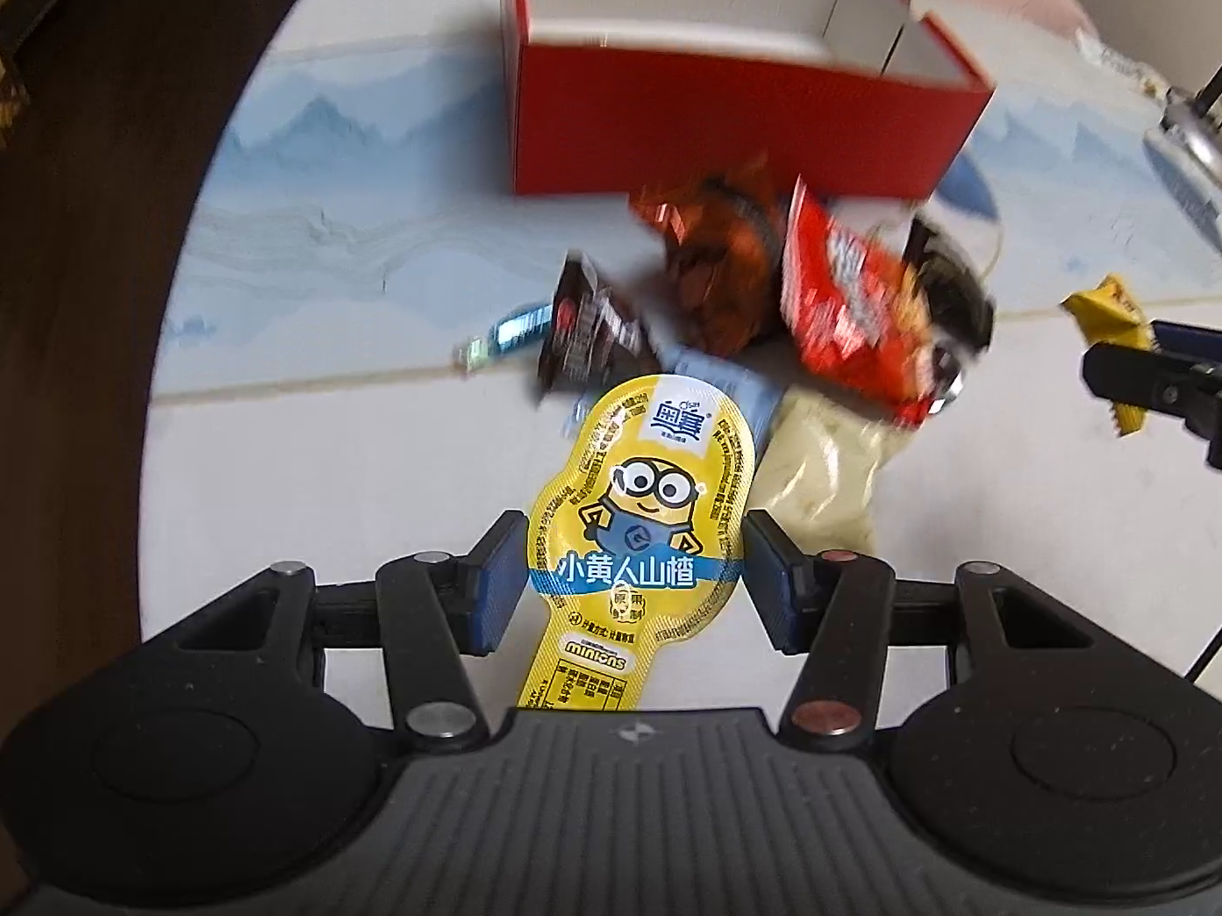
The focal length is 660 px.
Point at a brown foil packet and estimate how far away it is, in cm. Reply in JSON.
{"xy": [722, 225], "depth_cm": 29.2}
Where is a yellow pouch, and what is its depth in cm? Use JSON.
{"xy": [634, 550], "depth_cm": 15.1}
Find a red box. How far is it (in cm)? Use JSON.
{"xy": [703, 87], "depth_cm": 30.5}
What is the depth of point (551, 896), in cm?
3.8
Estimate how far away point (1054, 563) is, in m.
0.291
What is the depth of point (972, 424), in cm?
33.0
